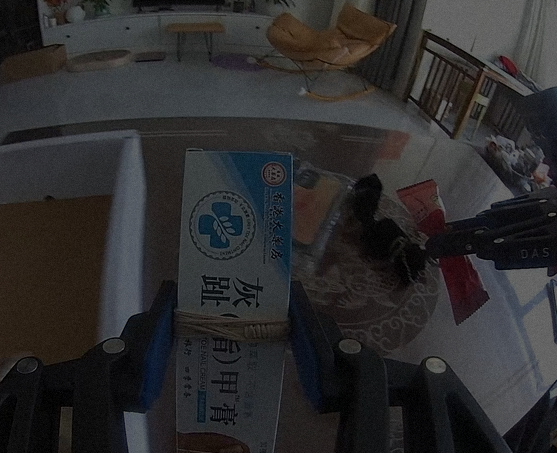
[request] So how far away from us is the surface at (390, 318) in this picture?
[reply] Approximately 0.375 m.
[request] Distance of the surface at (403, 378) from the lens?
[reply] Approximately 0.072 m.
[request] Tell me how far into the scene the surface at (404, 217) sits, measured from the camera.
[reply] Approximately 0.518 m.
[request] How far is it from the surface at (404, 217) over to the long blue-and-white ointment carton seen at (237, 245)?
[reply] Approximately 0.483 m.
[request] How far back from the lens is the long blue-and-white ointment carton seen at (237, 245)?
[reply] Approximately 0.105 m.
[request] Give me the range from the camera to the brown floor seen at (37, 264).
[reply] Approximately 0.292 m.
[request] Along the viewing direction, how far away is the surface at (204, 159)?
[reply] Approximately 0.107 m.
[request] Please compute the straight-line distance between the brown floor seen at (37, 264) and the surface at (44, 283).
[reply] Approximately 0.035 m.
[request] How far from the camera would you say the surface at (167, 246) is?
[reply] Approximately 0.374 m.
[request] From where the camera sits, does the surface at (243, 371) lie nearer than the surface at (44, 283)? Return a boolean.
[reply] True
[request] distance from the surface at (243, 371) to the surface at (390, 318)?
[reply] Approximately 0.326 m.
